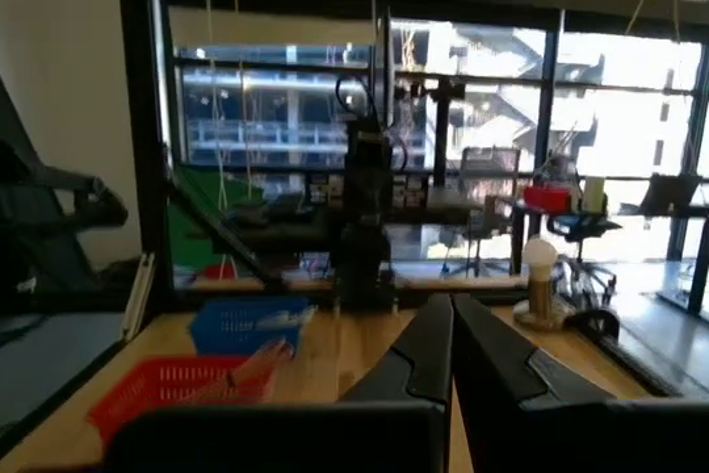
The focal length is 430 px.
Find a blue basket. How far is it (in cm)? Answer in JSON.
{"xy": [230, 313], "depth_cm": 66.0}
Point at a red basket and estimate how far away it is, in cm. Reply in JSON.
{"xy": [166, 380], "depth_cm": 49.1}
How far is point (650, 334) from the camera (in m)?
2.72
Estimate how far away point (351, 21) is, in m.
3.30
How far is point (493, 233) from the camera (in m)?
3.26
